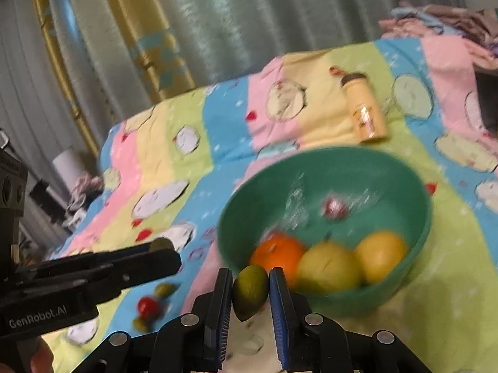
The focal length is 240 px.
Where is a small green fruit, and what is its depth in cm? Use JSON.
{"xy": [249, 293], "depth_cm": 10.7}
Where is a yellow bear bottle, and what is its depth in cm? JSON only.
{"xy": [365, 108], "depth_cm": 37.5}
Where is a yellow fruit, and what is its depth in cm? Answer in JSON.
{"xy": [381, 254], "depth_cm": 16.7}
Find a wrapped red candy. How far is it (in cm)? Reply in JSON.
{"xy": [334, 206], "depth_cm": 27.0}
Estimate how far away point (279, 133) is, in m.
0.509
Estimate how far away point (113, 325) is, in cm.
27.1
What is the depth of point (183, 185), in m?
0.564
